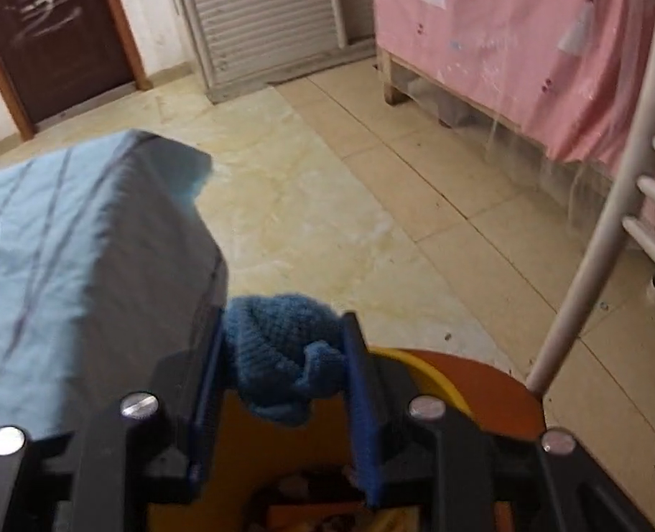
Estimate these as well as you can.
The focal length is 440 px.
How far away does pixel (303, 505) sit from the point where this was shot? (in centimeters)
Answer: 38.6 centimetres
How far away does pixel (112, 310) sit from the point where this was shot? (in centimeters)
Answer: 23.0 centimetres
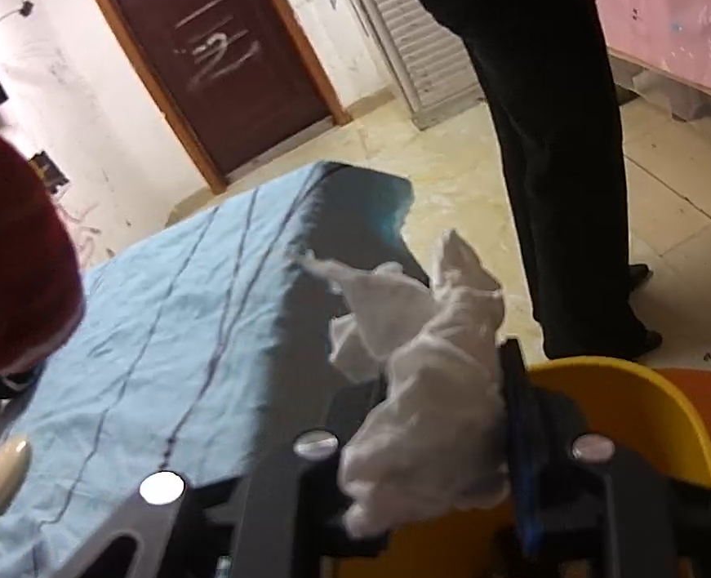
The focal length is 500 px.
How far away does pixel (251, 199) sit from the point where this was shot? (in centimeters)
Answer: 40.5 centimetres
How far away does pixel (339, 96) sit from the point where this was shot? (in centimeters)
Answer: 272.2 centimetres
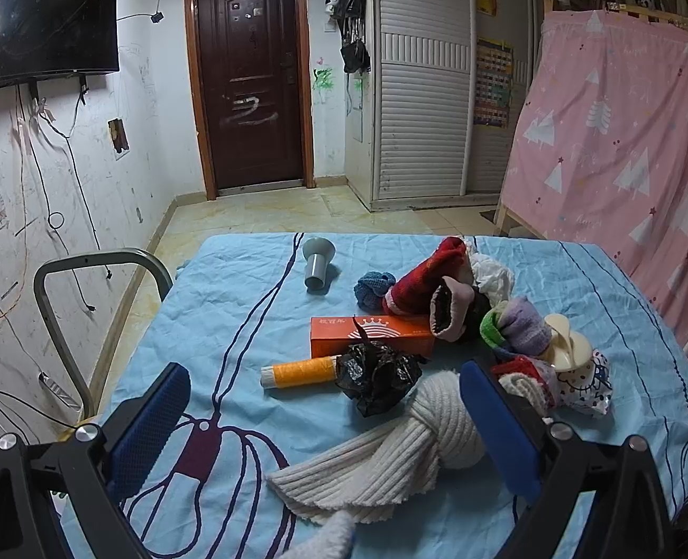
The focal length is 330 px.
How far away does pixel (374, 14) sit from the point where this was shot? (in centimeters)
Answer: 147.5 centimetres
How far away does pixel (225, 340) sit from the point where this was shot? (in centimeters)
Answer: 26.1 centimetres
